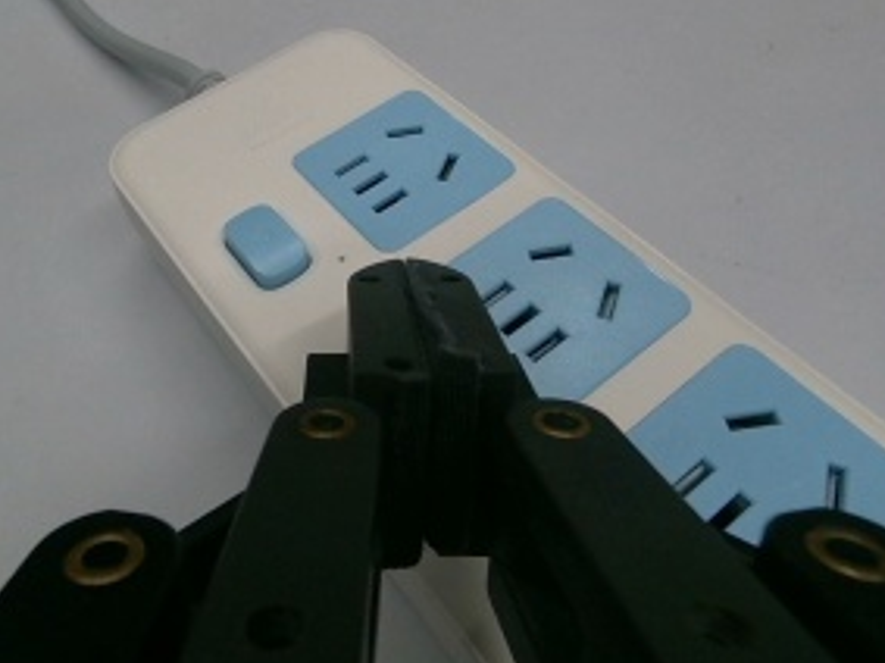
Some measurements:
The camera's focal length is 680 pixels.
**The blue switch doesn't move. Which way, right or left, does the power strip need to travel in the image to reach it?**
left

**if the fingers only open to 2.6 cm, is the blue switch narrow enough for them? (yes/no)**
yes

